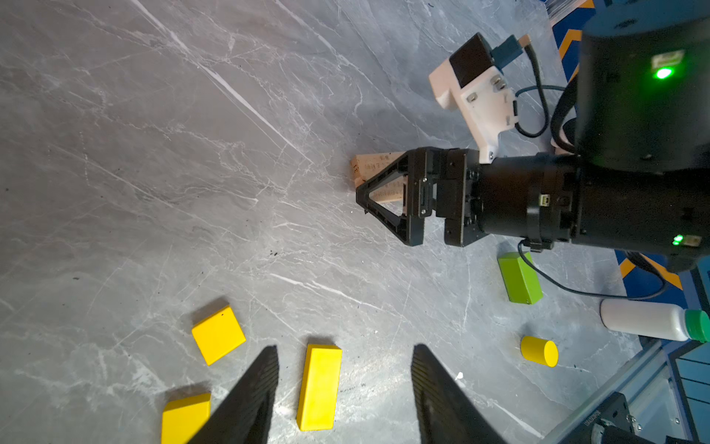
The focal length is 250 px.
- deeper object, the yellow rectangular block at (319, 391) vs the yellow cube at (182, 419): the yellow rectangular block
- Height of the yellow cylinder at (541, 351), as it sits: 3.1 centimeters
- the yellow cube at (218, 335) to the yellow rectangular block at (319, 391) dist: 9.9 centimeters
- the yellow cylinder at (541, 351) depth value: 32.7 centimeters
